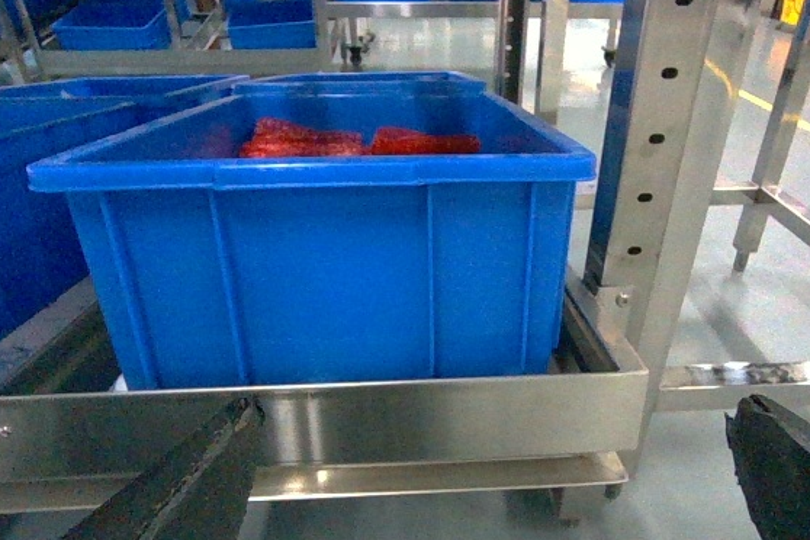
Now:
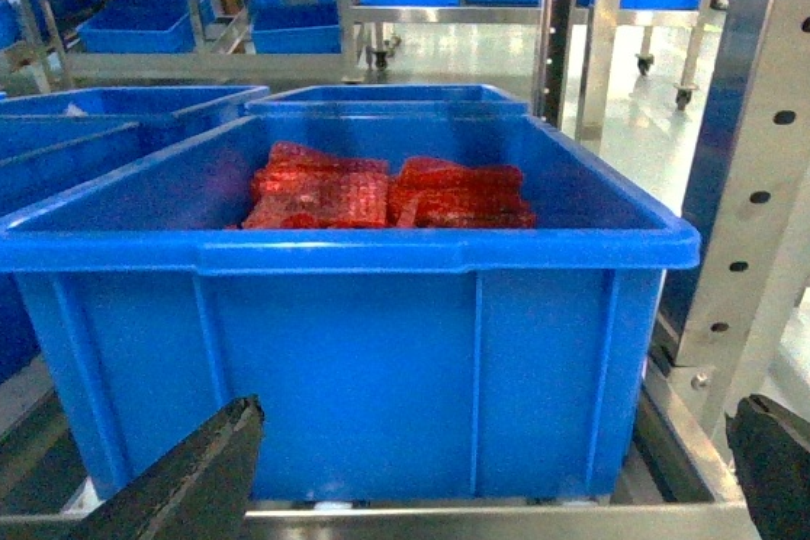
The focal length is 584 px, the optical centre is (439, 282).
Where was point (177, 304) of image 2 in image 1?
[196, 217]
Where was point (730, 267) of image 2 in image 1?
[638, 198]
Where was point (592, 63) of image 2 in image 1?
[546, 52]
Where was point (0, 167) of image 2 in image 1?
[25, 132]
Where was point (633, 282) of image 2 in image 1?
[548, 192]
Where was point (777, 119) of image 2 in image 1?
[664, 75]
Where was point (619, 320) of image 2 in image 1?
[538, 225]
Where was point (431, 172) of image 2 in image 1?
[400, 139]
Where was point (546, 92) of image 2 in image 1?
[506, 76]
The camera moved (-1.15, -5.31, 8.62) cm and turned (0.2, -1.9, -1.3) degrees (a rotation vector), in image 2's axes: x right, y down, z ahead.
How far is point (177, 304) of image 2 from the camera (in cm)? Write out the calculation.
Match in image 1: (196, 217)
Lens distortion: small
Corrected for the turn = (196, 217) rotated by (-0.2, 1.9, 1.3) degrees = (220, 215)
Shift in y = 215 − 304 = -89 px
Pixels from centre = 215 − 282 = -67 px
Depth = (focal length × move down − pixels from centre × move ahead) ÷ shift = (584 × (-5.31) − (-67) × 8.62) ÷ (-89) = (-3101.04 − (-577.54)) ÷ (-89) = -2523.5 ÷ (-89) = 28.4 cm
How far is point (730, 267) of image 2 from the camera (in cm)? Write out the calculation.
Match in image 1: (638, 198)
Lens distortion: small
Corrected for the turn = (638, 198) rotated by (-0.2, 1.9, 1.3) degrees = (662, 204)
Shift in x = 662 − 730 = -68 px
Pixels from centre = 662 − 439 = 223 px
Depth = (focal length × move right − pixels from centre × move ahead) ÷ shift = (584 × (-1.15) − 223 × 8.62) ÷ (-68) = (-671.6 − 1922.26) ÷ (-68) = -2593.86 ÷ (-68) = 38.1 cm
